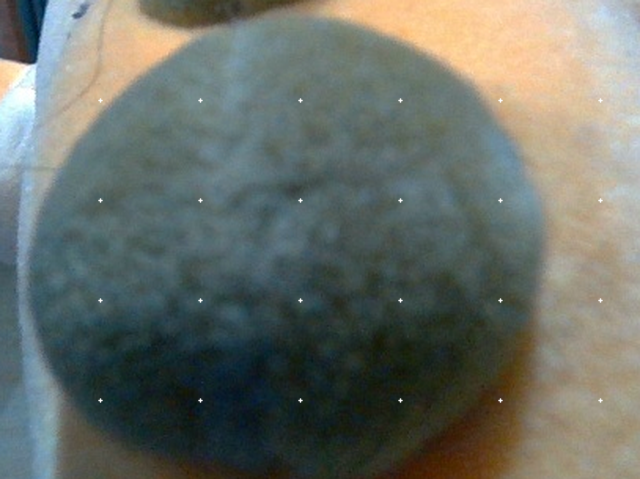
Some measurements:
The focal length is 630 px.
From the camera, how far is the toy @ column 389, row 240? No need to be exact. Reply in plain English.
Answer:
Looks like 6 cm.
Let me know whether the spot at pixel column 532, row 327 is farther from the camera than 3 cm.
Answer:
Yep
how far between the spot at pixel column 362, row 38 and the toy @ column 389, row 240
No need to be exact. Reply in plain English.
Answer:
About 2 cm apart.
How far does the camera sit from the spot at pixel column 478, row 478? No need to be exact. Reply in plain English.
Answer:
About 6 cm from the camera.
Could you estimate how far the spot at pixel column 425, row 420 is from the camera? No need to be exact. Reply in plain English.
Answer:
That's 6 cm.
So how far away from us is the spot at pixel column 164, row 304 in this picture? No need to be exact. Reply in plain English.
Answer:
Looks like 6 cm.
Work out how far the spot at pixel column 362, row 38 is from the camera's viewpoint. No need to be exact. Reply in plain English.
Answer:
Its depth is about 6 cm.
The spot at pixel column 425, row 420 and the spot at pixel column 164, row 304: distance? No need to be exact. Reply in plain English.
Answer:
Just about 3 cm.
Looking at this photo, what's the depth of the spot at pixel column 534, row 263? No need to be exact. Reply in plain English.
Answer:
It's roughly 6 cm from the lens.
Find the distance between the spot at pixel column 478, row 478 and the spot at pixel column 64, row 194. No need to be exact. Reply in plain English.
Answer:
I'd say 5 cm.
